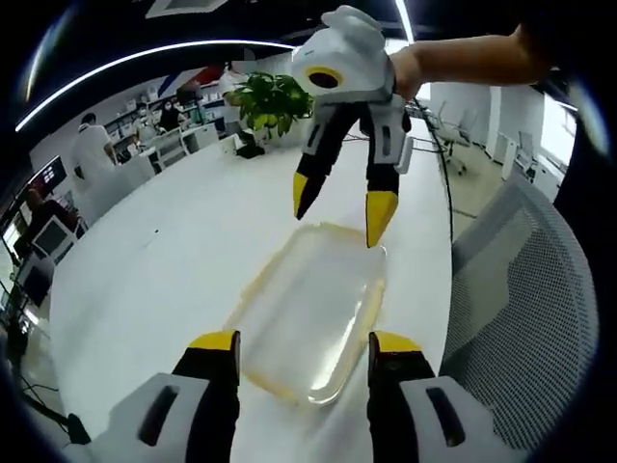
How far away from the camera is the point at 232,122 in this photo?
1400mm

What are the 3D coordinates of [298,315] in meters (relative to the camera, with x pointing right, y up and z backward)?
(-0.008, -0.092, -0.231)

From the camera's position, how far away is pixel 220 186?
532mm

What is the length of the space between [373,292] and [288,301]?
108mm

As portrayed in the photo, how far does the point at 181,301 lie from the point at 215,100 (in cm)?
631.1

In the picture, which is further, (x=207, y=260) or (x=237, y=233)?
(x=237, y=233)

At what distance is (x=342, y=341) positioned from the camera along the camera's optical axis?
0.201 m

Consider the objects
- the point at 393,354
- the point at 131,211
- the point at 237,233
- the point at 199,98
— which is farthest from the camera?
the point at 199,98

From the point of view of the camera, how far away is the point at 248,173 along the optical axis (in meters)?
0.577

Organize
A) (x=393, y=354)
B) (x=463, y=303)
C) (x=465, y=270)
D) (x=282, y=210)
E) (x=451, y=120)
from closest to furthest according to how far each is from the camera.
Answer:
1. (x=393, y=354)
2. (x=463, y=303)
3. (x=465, y=270)
4. (x=282, y=210)
5. (x=451, y=120)

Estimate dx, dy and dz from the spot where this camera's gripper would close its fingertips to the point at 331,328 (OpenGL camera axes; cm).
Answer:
(3.2, -5.2, -9.0)

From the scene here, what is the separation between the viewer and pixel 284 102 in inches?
23.46

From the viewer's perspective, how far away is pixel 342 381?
0.167 metres

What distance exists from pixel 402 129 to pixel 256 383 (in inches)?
10.70

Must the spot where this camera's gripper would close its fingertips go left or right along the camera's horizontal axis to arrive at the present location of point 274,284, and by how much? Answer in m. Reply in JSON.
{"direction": "left", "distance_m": 0.039}

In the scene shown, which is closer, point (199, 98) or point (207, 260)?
point (207, 260)

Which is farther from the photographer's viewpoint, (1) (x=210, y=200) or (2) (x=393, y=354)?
(1) (x=210, y=200)

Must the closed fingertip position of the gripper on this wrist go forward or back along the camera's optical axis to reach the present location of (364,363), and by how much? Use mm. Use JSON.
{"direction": "forward", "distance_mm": 54}

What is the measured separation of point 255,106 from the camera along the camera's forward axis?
2.004 ft

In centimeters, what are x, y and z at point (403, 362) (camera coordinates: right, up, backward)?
(4.3, -5.4, -7.0)

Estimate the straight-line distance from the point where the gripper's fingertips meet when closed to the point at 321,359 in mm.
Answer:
102

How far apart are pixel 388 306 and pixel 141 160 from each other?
1.207 metres

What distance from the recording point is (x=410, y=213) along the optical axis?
0.357 meters

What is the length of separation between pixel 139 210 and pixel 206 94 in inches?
229.00

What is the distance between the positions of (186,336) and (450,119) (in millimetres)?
4023

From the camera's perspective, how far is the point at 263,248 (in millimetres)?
324

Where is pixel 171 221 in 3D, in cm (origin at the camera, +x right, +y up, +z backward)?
(-33.4, 4.2, -43.1)
